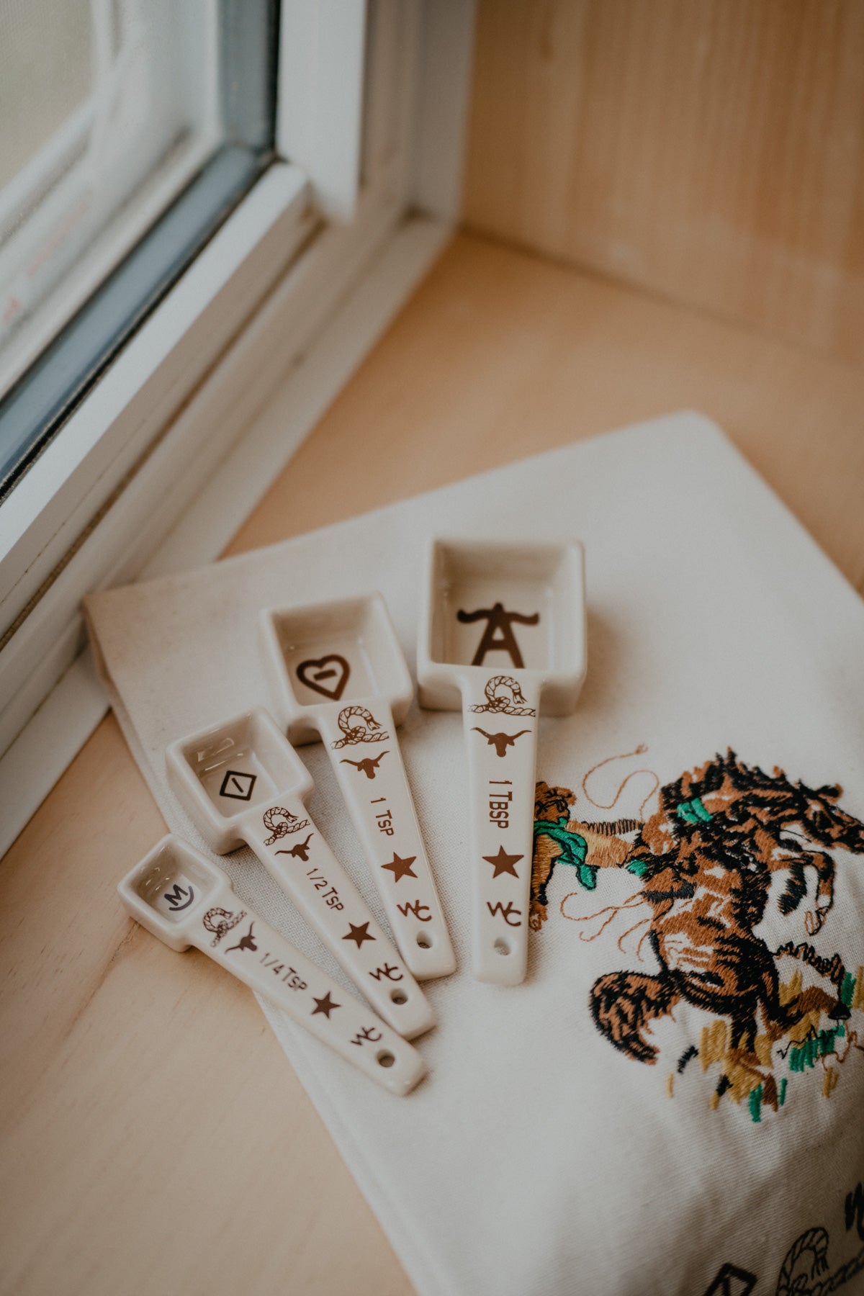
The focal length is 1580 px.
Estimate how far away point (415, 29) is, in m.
0.487
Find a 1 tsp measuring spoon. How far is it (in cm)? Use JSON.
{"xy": [364, 752], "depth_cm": 38.5}
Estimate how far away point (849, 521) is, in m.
0.466
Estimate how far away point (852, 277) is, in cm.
48.5
